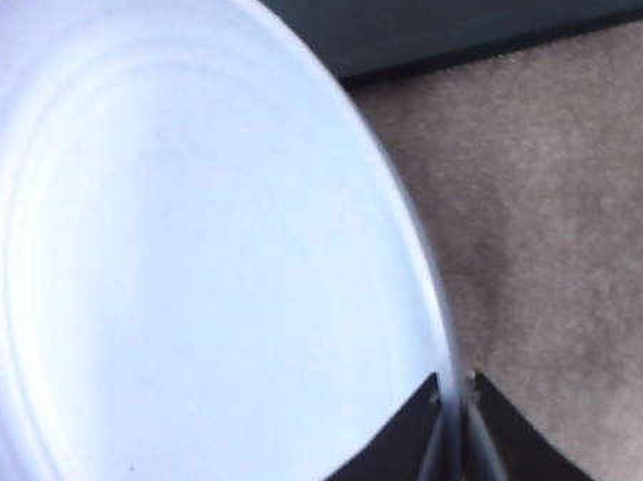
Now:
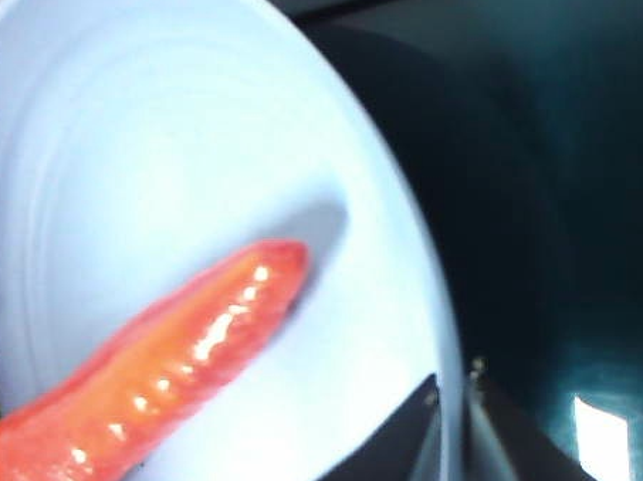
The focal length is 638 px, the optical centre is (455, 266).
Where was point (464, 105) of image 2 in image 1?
out of view
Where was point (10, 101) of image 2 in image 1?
out of view
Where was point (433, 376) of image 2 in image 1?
on the gripper
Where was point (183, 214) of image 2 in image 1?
out of view
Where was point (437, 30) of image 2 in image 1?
out of view
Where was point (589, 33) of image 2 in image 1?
out of view
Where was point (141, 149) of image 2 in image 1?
out of view
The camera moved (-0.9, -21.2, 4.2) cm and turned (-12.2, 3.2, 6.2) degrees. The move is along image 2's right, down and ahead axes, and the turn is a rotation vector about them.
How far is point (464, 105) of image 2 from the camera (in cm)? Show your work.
In image 1: out of view, so can't triangulate
Depth by eye ≈ 15.2 cm
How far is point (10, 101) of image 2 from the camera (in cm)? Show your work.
In image 1: out of view, so can't triangulate
Depth by eye ≈ 18.3 cm
